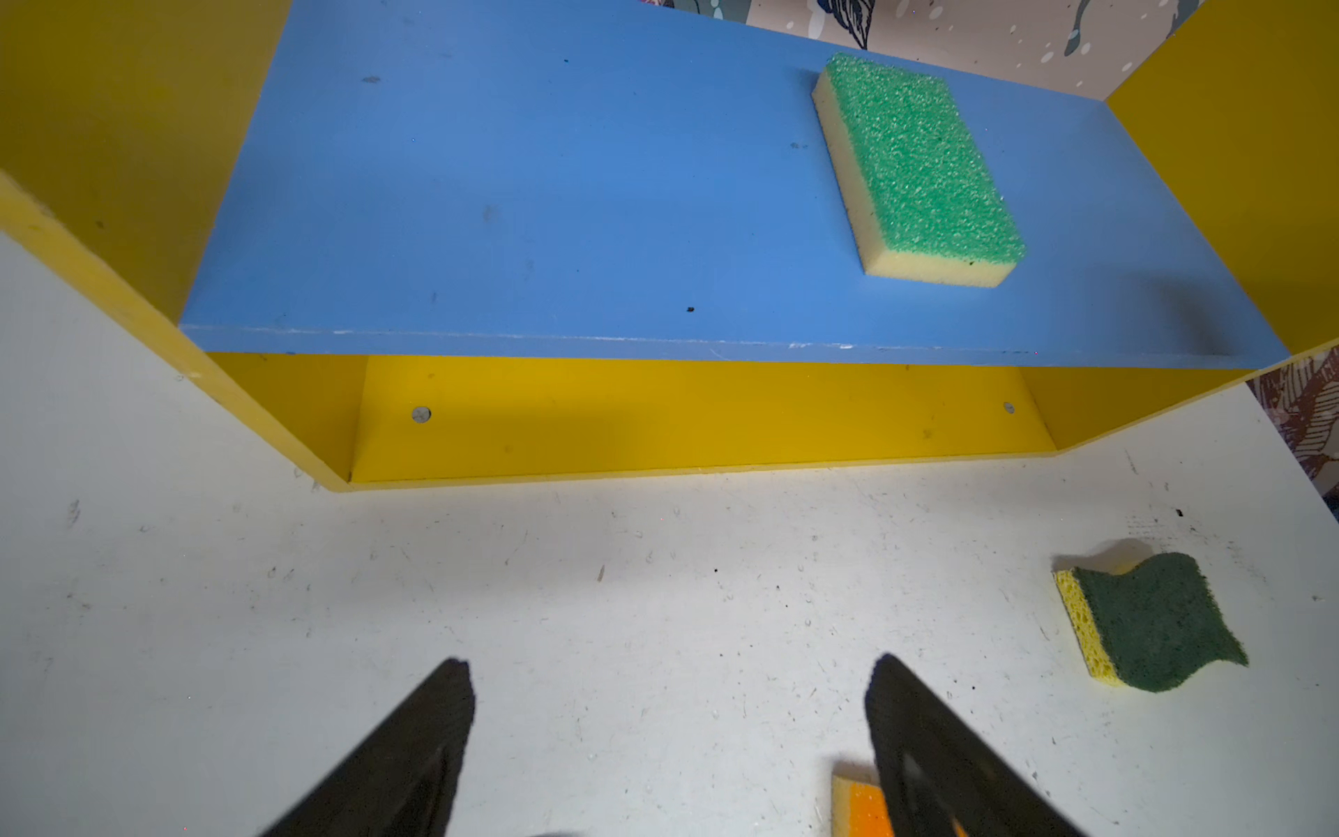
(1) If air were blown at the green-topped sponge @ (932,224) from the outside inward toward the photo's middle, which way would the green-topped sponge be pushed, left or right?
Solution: left
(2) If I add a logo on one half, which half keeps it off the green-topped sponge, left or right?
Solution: left
